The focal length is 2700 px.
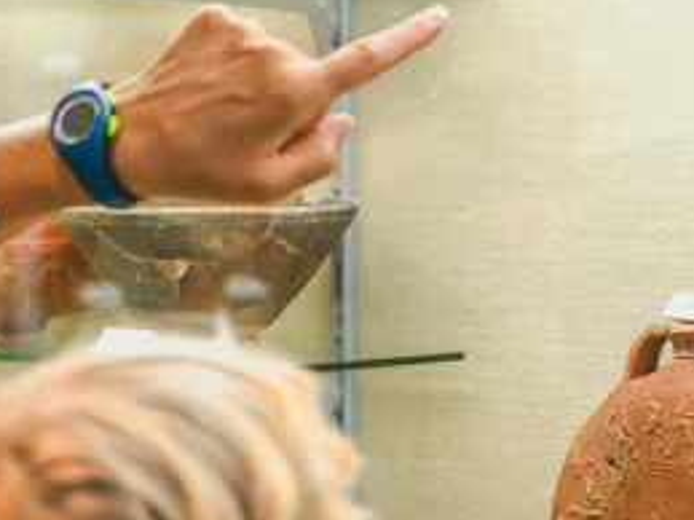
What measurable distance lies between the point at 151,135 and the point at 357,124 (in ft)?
4.72

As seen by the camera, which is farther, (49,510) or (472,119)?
(472,119)

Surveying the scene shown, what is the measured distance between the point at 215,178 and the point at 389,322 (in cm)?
146

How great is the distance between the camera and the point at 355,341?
312 cm

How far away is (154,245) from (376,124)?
0.33 meters

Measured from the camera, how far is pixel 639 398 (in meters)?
2.74

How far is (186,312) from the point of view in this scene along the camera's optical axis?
9.65 ft

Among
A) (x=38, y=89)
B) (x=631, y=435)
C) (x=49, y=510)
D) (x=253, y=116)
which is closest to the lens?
(x=49, y=510)

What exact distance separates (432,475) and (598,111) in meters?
0.48

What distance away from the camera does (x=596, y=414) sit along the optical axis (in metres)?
2.80

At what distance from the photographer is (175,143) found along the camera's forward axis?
1.66m

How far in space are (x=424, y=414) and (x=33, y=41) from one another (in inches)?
27.1

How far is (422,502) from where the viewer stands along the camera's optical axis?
309 centimetres

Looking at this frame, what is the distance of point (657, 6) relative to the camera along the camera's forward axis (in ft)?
9.30

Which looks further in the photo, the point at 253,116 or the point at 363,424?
the point at 363,424

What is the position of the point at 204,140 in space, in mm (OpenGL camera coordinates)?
(-87, 73, -1654)

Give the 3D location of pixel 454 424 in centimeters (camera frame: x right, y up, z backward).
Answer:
(12, -19, -306)

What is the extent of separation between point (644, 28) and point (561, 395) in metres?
0.41

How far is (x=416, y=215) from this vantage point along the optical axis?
3.07m

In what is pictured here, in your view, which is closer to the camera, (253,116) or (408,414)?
(253,116)

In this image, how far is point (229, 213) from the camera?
291 cm

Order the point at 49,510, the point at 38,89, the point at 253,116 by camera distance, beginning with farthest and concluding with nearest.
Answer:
the point at 38,89 → the point at 253,116 → the point at 49,510

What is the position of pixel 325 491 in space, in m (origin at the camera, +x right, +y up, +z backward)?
(-0.01, -0.10, -1.16)
